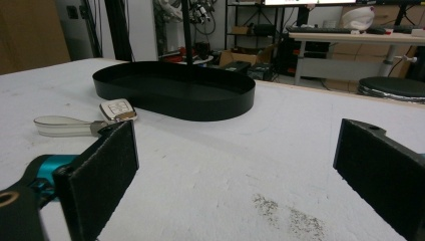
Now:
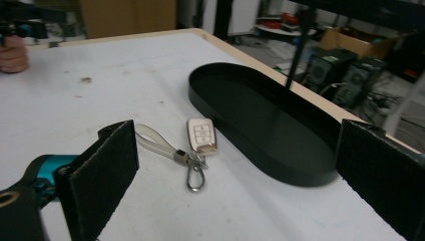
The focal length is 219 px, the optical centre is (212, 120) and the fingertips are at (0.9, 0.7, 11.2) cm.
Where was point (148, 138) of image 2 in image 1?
[55, 122]
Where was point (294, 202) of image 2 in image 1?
[221, 129]
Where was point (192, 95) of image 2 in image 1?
[101, 88]
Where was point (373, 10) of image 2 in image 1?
out of view
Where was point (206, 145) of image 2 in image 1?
[125, 112]
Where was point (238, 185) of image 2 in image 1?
[166, 133]
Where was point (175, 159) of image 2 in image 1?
[93, 132]
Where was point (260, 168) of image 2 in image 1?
[184, 118]
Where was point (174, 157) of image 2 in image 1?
[91, 129]
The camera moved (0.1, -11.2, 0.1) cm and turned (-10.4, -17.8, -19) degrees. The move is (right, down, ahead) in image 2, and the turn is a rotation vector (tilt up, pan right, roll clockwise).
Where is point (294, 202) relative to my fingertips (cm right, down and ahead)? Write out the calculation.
In image 1: (221, 129)
Lens distortion: small
Without the rotation = (221, 129) rotated by (10.4, 17.8, 19) degrees = (295, 103)
Shift in y = 103 - 202 = -99 px
Pixels from centre = 103 - 120 = -17 px
Depth = (focal length * move down - pixels from centre * move ahead) / shift = (219 * (-11.2) - (-17) * 0.1) / (-99) = (-2452.8 - (-1.7)) / (-99) = -2451.1 / (-99) = 24.8 cm
Right of the camera = (x - centre x) * depth / focal length = (294 - 212) * 24.8 / 219 = 9.3 cm
Down from the camera = (y - centre y) * depth / focal length = (202 - 120) * 24.8 / 219 = 9.3 cm
Offset = (right, down, depth) - fingertips = (9.3, 9.3, 24.8) - (0.9, 0.7, 11.2) = (8.4, 8.6, 13.6) cm
Would the fingertips close on that exact spot? no
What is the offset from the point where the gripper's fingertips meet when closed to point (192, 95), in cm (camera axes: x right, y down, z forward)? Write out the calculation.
In image 1: (101, 88)
Lens distortion: small
Without the rotation = (101, 88) rotated by (10.4, 17.8, 19) degrees = (194, 28)
Shift in y = 28 - 95 = -67 px
Pixels from centre = 28 - 120 = -92 px
Depth = (focal length * move down - pixels from centre * move ahead) / shift = (219 * (-11.2) - (-92) * 0.1) / (-67) = (-2452.8 - (-9.2)) / (-67) = -2443.6 / (-67) = 36.5 cm
Right of the camera ~ -3.2 cm
Down from the camera ~ -4.0 cm
Offset = (right, down, depth) - fingertips = (-3.2, -4.0, 36.5) - (0.9, 0.7, 11.2) = (-4.1, -4.7, 25.3) cm
Would the fingertips close on that exact spot? no
